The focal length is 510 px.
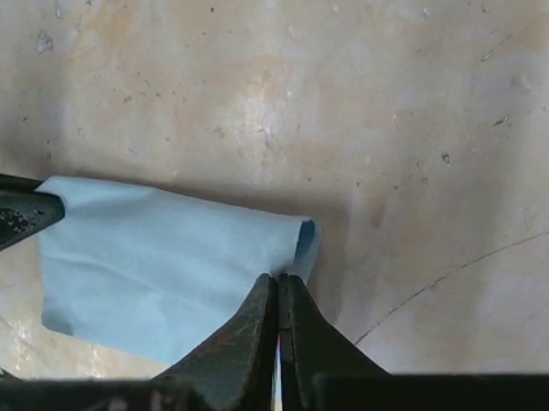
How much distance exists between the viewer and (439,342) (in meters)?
0.154

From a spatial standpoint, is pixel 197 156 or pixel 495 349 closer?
pixel 495 349

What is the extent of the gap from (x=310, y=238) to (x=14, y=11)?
15.8cm

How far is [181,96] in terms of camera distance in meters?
0.182

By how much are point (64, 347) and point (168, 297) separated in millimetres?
77

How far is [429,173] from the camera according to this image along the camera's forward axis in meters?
0.147

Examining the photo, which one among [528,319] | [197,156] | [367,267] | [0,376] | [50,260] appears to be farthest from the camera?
[0,376]

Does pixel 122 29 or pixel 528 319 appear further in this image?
pixel 122 29

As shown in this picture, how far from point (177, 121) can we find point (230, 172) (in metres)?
0.028

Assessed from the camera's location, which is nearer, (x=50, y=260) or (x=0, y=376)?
(x=50, y=260)

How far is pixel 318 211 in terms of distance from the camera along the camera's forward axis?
0.542 ft

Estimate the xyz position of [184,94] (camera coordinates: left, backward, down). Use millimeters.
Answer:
(32, -181, -39)

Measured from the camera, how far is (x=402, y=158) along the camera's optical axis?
14.9cm

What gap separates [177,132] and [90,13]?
58 millimetres

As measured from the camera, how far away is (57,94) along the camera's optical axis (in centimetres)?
21.0

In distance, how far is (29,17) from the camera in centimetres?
21.0

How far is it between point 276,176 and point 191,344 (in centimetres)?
7.5

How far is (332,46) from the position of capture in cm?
15.4

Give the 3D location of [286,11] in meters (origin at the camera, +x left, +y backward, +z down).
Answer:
(-0.004, -0.158, -0.060)

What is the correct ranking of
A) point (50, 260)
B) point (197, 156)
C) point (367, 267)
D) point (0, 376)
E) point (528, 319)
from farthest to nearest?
point (0, 376), point (50, 260), point (197, 156), point (367, 267), point (528, 319)

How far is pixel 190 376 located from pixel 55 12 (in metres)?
0.177

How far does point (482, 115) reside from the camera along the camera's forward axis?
13.7 cm

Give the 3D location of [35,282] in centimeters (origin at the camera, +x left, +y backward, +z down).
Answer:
(11.0, -23.8, 3.6)
